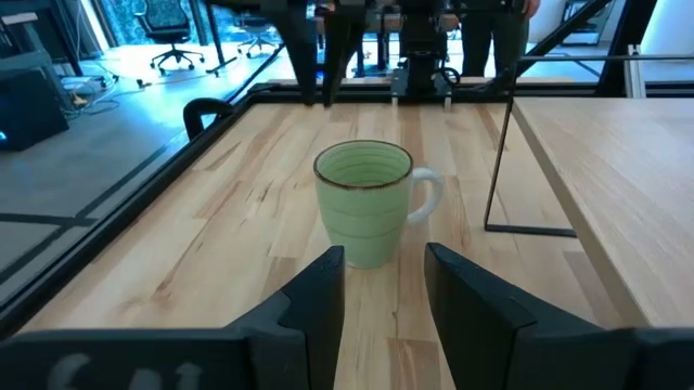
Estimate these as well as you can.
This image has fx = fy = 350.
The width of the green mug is 10.1 cm.
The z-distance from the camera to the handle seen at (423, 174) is 34.6 cm.
